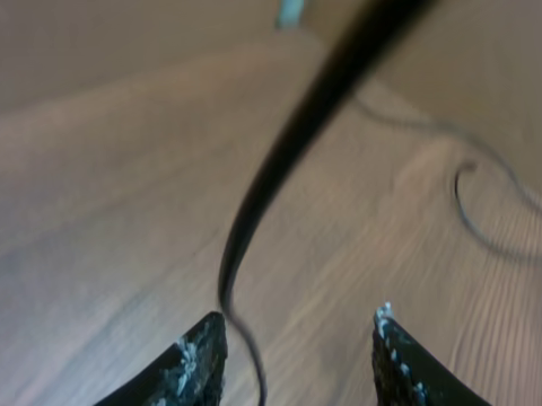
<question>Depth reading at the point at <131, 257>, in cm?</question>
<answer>36.3</answer>
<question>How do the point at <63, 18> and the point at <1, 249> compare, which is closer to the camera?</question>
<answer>point at <1, 249></answer>
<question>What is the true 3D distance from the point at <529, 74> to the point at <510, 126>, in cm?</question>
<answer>9.3</answer>
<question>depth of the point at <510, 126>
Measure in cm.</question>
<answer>62.1</answer>
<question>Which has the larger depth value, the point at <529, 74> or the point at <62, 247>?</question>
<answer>point at <529, 74></answer>
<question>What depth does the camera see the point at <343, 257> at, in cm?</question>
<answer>42.9</answer>
